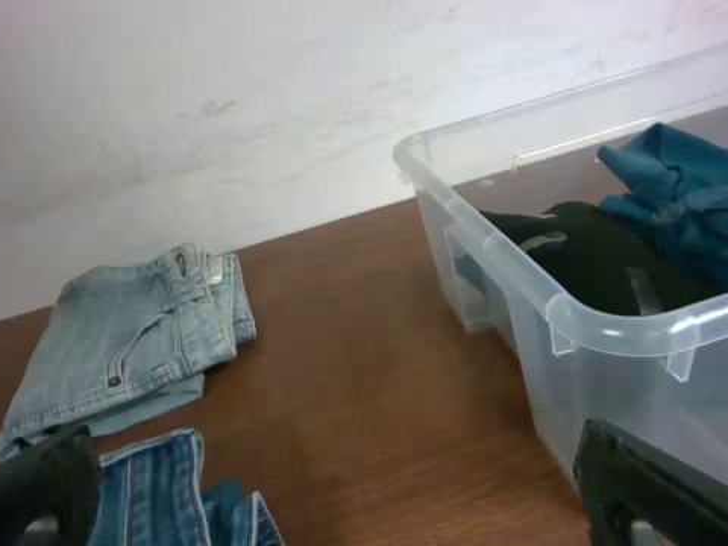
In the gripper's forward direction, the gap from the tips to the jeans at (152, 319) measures 0.33 meters.
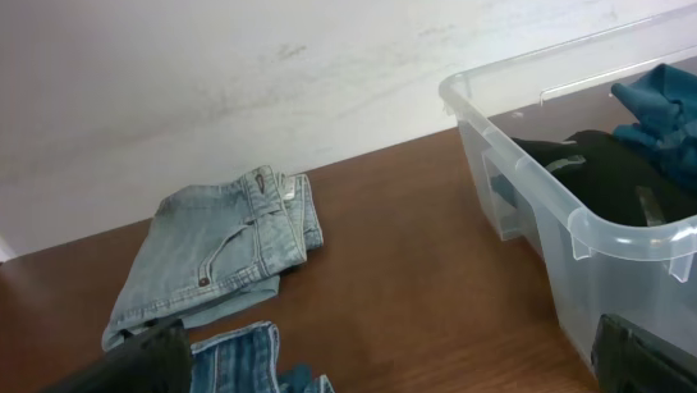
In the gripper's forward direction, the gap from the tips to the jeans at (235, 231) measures 0.33 meters.
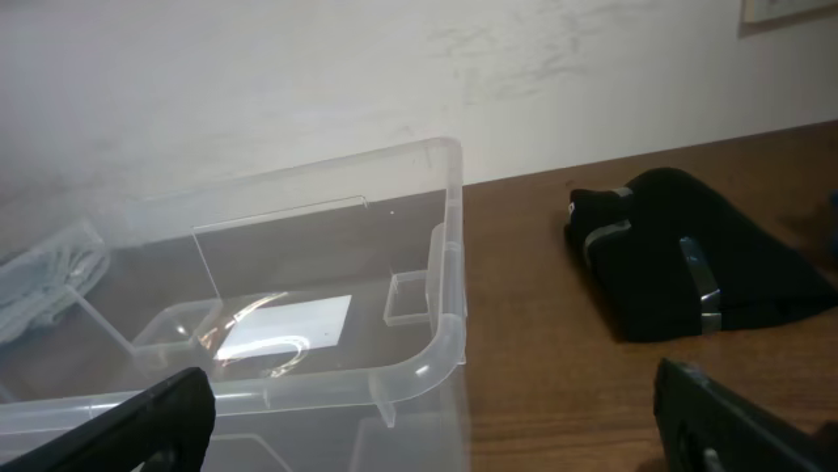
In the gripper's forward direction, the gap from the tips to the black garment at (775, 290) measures 0.17 meters.
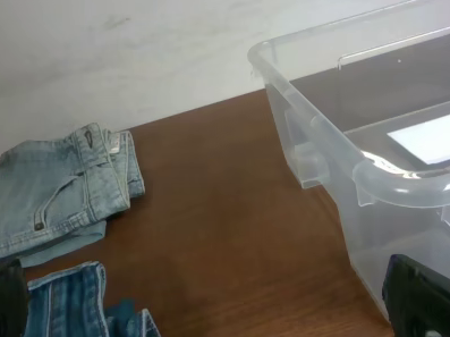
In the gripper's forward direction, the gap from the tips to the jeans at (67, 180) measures 0.33 meters.
